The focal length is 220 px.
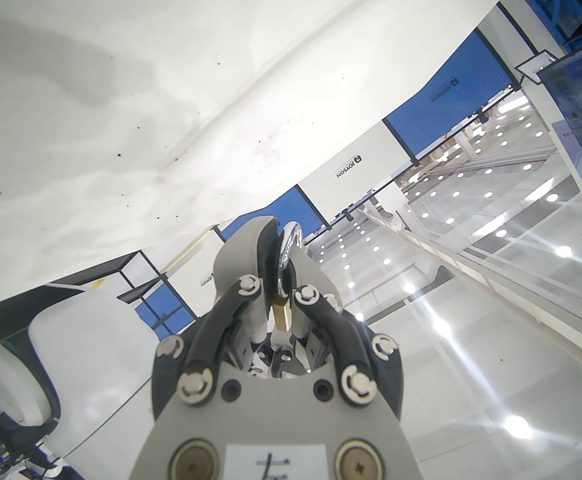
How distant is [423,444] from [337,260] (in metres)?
6.394

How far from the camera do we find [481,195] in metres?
6.666

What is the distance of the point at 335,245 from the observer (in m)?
9.583

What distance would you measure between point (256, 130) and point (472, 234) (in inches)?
334.85

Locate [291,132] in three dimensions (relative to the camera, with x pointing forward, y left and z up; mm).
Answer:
(236, -10, 120)

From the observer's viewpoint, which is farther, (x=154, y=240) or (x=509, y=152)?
(x=509, y=152)

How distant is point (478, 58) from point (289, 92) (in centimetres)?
409.7

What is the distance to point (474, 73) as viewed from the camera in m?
2.549

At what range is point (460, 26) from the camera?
26.9 centimetres

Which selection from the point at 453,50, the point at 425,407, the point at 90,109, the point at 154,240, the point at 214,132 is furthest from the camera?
the point at 425,407

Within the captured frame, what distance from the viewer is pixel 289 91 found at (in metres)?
0.161

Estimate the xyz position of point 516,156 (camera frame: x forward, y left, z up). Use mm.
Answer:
(5504, -6485, 2363)

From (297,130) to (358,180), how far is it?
10.653ft

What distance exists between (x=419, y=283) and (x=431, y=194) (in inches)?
137.36

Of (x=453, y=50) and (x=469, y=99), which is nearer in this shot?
(x=453, y=50)

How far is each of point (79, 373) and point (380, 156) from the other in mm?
3532

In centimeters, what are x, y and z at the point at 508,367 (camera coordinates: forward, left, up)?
(483.8, -556.2, -309.8)

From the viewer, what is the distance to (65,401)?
0.968 ft

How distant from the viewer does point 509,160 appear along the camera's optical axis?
5731 mm

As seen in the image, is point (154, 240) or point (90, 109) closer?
point (90, 109)

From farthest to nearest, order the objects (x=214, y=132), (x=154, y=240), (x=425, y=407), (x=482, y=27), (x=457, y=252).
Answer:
(x=457, y=252) → (x=425, y=407) → (x=482, y=27) → (x=154, y=240) → (x=214, y=132)

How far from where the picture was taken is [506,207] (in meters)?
5.804

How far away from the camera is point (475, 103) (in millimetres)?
2616
